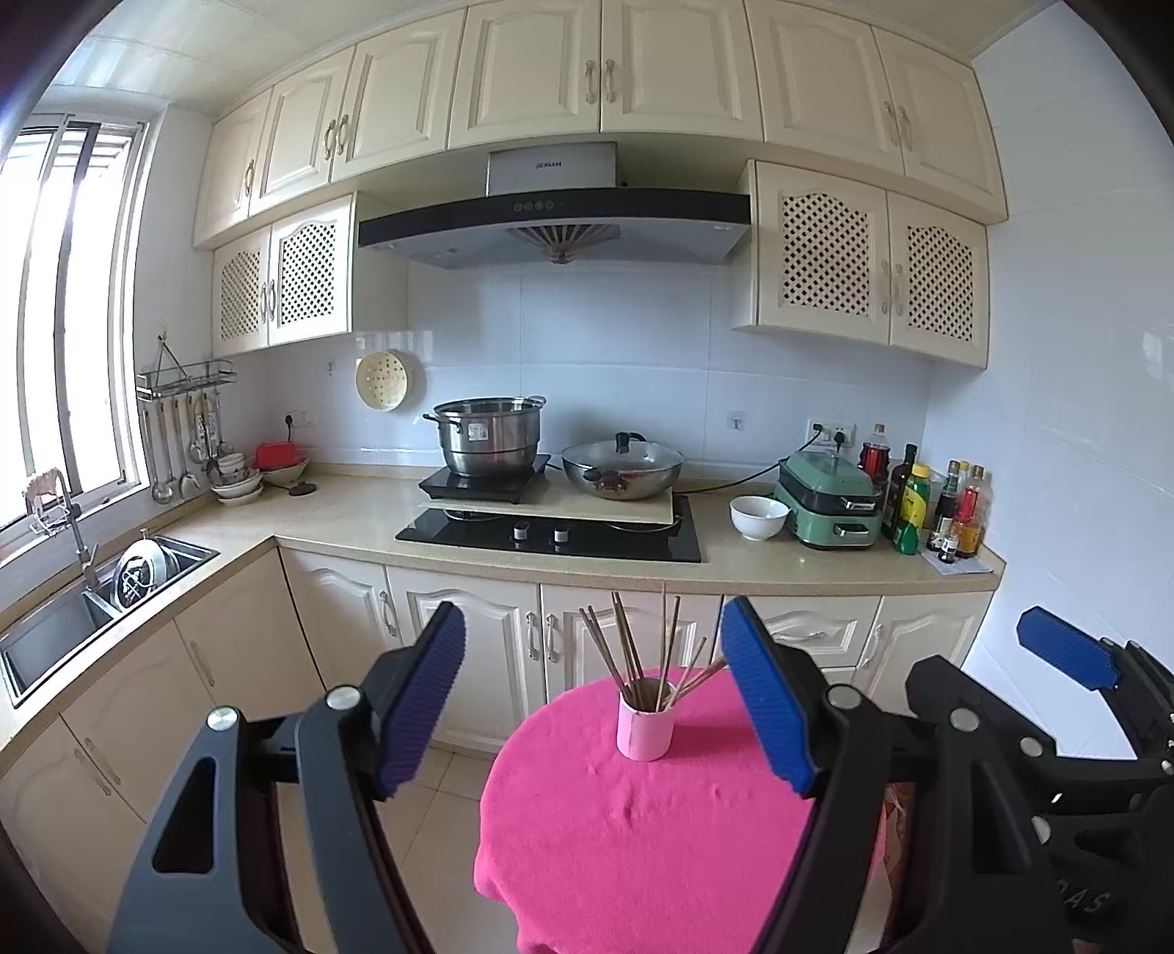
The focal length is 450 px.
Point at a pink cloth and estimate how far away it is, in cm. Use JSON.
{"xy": [605, 853], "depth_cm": 42.0}
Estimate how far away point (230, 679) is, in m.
0.840
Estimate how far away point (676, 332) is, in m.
1.307
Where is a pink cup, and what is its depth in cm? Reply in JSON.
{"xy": [642, 733], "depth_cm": 55.1}
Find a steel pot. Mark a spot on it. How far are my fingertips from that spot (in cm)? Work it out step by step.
Where the fingertips would meet: pixel (590, 608), depth ~ 13.1 cm
Steel pot: pixel (486, 435), depth ~ 109.7 cm
Ahead = object depth - fingertip depth = 109.7 - 13.1 = 96.6 cm
Right of the fingertips ~ -26.0 cm
Down from the fingertips ~ -17.3 cm
Total distance = sqrt(ahead**2 + right**2 + down**2) = sqrt(96.6**2 + (-26.0)**2 + (-17.3)**2) = 101.5 cm
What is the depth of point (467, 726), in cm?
120.5
